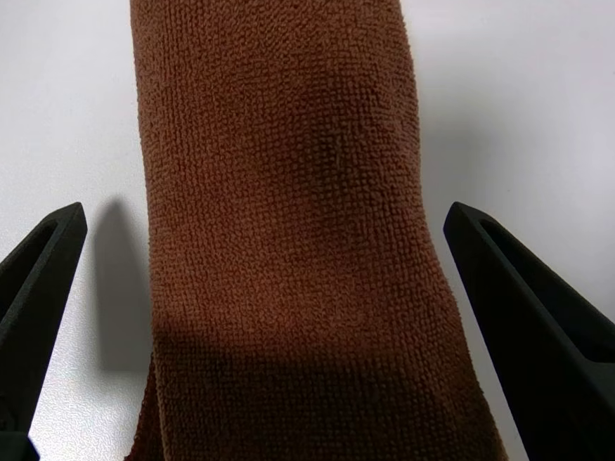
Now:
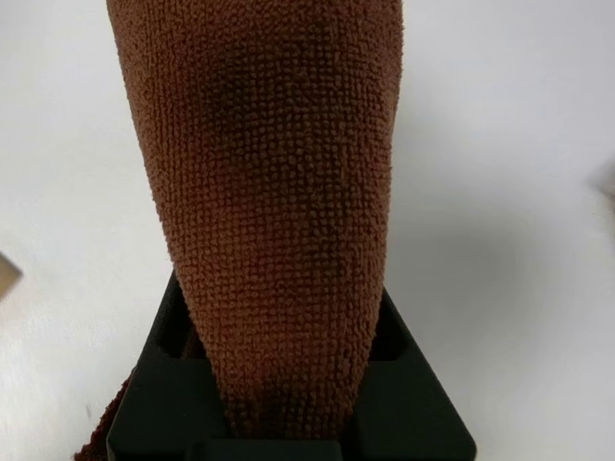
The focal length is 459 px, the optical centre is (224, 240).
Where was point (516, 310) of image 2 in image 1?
out of view
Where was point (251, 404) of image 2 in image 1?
moved
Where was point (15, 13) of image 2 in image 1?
[43, 46]
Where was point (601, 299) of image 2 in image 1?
out of view
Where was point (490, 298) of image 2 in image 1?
out of view
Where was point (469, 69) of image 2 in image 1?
out of view
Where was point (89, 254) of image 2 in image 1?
[95, 452]
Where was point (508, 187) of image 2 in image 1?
out of view
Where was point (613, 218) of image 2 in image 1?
out of view
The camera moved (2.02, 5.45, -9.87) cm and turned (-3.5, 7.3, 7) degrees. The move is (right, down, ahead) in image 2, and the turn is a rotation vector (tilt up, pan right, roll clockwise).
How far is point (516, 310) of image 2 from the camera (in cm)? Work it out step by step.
Same point in image 1: out of view, so can't triangulate
Estimated depth ~ 27.3 cm
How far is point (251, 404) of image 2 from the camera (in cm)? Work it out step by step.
Same point in image 1: it moved, so can't triangulate
Estimated depth ~ 7.4 cm
